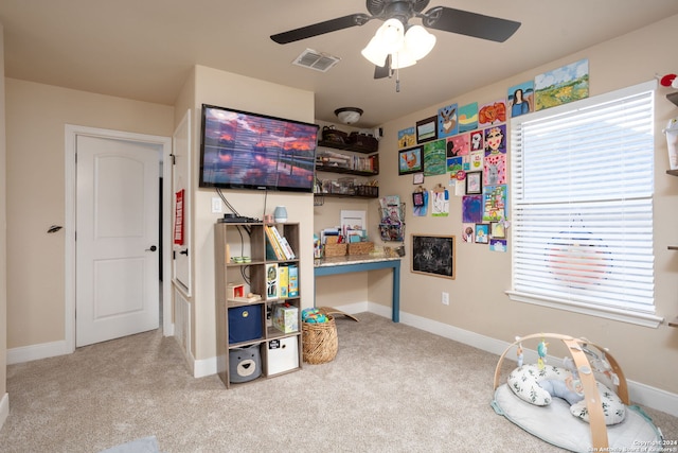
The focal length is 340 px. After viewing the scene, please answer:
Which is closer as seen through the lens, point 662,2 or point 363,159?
point 662,2

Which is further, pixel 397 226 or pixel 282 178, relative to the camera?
pixel 397 226

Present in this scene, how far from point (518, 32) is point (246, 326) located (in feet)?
8.61

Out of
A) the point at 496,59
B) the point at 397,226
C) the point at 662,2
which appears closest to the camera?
the point at 662,2

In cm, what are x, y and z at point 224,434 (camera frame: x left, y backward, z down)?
(61, -179, 111)

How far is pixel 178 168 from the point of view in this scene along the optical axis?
305cm

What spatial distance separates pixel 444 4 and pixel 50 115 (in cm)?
320

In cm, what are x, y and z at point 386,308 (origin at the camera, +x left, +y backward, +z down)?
(-56, -397, 96)

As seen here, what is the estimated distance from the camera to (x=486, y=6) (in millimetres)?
1837

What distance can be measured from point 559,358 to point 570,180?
1.29 meters

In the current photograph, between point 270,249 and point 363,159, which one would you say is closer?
point 270,249

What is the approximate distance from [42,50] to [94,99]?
0.79 meters

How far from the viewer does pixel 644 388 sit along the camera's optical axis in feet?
6.77

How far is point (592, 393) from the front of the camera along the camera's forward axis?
156cm

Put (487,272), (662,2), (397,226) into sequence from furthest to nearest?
(397,226)
(487,272)
(662,2)

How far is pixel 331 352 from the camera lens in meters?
2.71

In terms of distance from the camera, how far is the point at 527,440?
172 cm

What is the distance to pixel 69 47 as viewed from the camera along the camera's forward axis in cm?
223

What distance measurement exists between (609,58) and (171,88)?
3319mm

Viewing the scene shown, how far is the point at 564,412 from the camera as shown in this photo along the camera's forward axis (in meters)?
1.89

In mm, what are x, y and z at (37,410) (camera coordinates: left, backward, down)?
(1808, -2016, 1099)

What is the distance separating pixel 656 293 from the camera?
6.68ft

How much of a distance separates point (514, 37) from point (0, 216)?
3.25m
